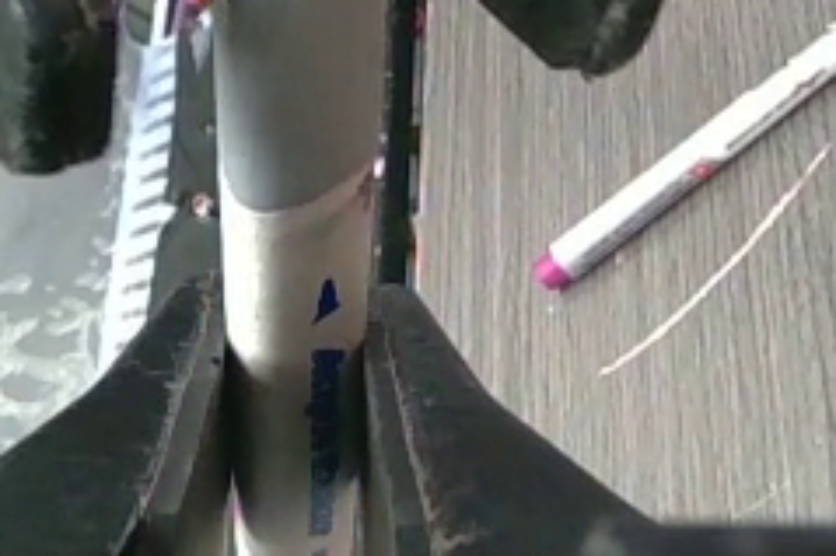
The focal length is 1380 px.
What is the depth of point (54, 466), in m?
0.09
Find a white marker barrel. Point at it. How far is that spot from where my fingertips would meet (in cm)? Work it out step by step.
Where the fingertips would meet: at (296, 309), depth ≈ 14.9 cm
White marker barrel: at (285, 459), depth ≈ 12.2 cm
Ahead = object depth - fingertip depth = 12.2 - 14.9 = -2.7 cm
Right of the fingertips ≈ -0.1 cm
Down from the fingertips ≈ 1.0 cm
Straight-line distance = √(ahead² + right² + down²) = √((-2.7)² + (-0.1)² + 1.0²) = 2.9 cm
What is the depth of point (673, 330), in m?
0.34
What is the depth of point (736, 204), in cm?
34.2
